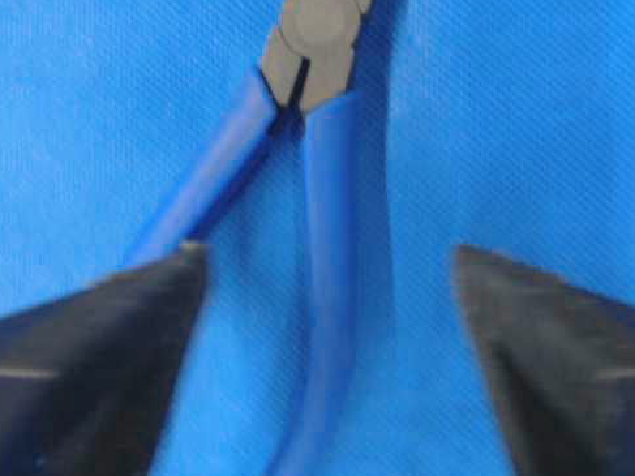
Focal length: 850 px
Question: From this vantage point, how far off is the spot at (522, 401)?
Answer: 12.6 centimetres

Question: From this vantage point, how far off is the spot at (621, 462)?
Answer: 8.6 centimetres

Question: From this vantage point, how far off is the spot at (365, 260)?
Answer: 16.8 centimetres

Question: From this vantage point, how far off is the spot at (389, 391)?
Answer: 17.1 centimetres

Question: From this vantage point, how far off is the spot at (232, 429)?
Answer: 17.6 centimetres

Question: From this vantage point, how far off is the spot at (511, 444)?
Answer: 12.5 centimetres

